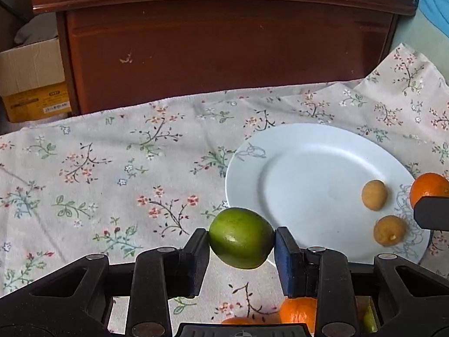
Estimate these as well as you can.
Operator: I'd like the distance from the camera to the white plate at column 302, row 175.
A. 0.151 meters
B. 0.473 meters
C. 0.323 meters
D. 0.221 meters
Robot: C. 0.323 meters
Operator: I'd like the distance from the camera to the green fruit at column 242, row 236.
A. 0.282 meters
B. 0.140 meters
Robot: B. 0.140 meters
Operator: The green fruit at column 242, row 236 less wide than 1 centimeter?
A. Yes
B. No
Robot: B. No
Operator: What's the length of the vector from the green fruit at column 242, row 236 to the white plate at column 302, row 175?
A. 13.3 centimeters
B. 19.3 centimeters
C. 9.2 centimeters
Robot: B. 19.3 centimeters
